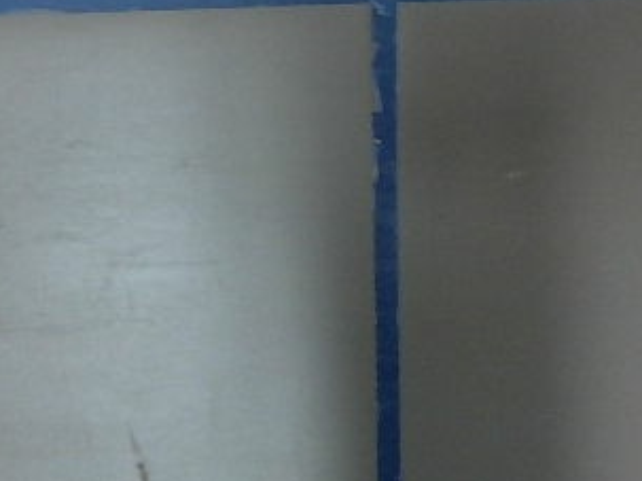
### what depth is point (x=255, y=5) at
37.4 cm.

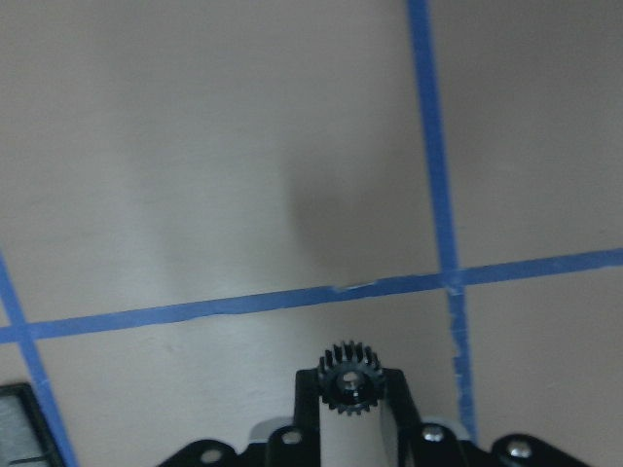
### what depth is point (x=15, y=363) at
25.7 cm.

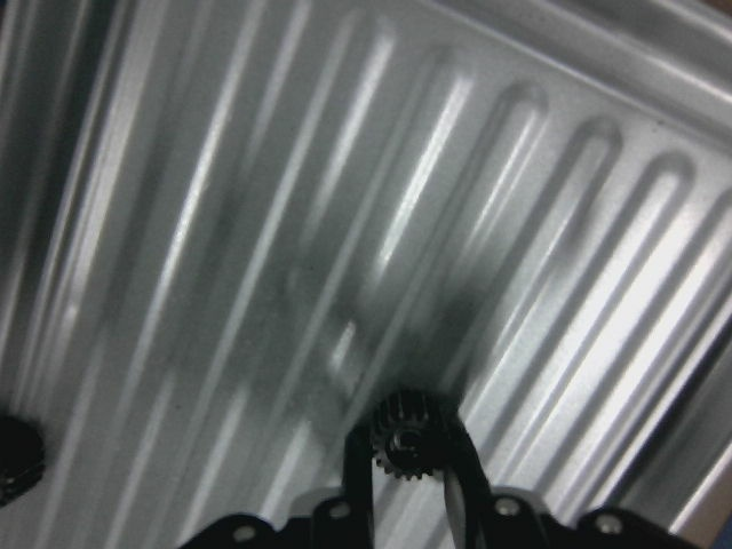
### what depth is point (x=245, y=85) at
12.4 cm.

